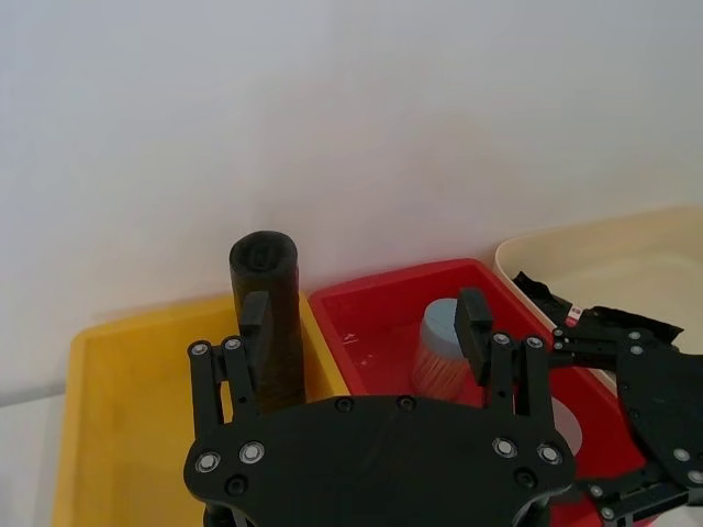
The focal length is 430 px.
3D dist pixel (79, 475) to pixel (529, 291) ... 17.7 inches
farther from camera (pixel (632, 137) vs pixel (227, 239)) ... Pixel (632, 137)
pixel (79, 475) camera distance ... 10.4 inches
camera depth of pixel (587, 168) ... 18.5 inches
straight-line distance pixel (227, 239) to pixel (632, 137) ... 17.3 inches
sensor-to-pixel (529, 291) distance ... 19.5 inches
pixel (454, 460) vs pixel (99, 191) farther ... Pixel (99, 191)
